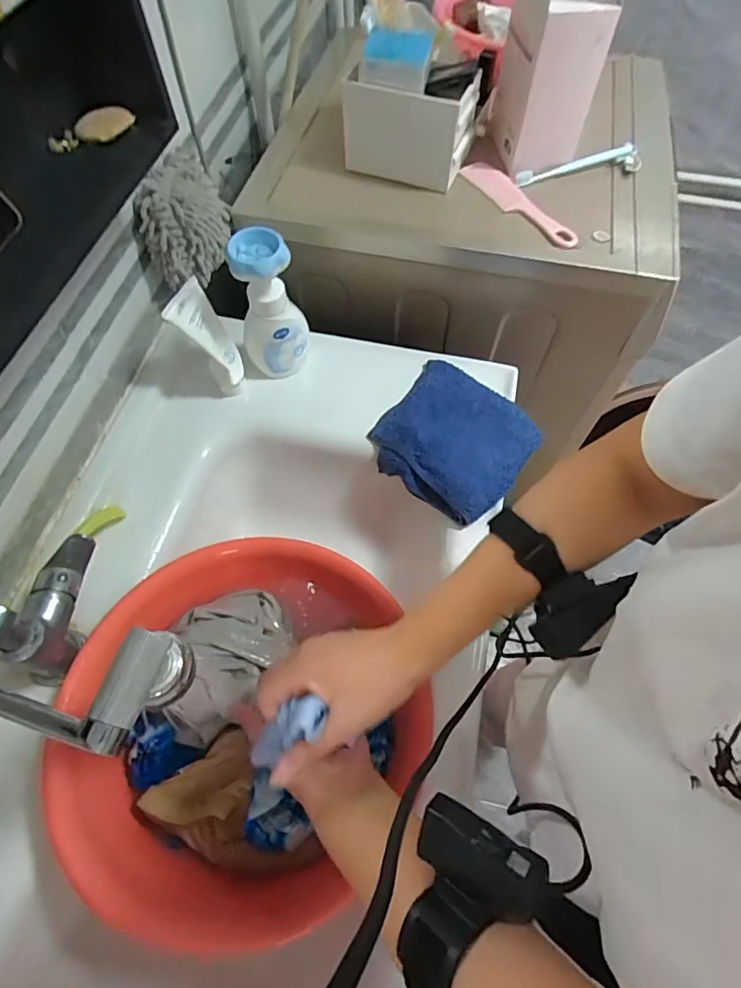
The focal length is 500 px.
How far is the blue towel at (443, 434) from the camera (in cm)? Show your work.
Edges: (388, 409), (509, 492)
True size ≈ 18.9 cm
Size in the image = sqrt((509 - 388)^2 + (492 - 409)^2) = 147 px
Distance = focal length * true size / size in the image = 500 * 18.9 / 147 = 64.3 cm
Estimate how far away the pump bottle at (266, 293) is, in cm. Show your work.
Edges: (251, 226), (284, 378)
True size ≈ 19.5 cm
Size in the image = sqrt((284 - 251)^2 + (378 - 226)^2) = 156 px
Distance = focal length * true size / size in the image = 500 * 19.5 / 156 = 62.5 cm
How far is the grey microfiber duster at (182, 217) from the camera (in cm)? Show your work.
Edges: (180, 145), (179, 289)
True size ≈ 18.3 cm
Size in the image = sqrt((180 - 179)^2 + (289 - 145)^2) = 144 px
Distance = focal length * true size / size in the image = 500 * 18.3 / 144 = 63.5 cm
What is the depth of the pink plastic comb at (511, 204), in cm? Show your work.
Edges: (470, 164), (570, 249)
True size ≈ 17.9 cm
Size in the image = sqrt((570 - 470)^2 + (249 - 164)^2) = 131 px
Distance = focal length * true size / size in the image = 500 * 17.9 / 131 = 68.3 cm
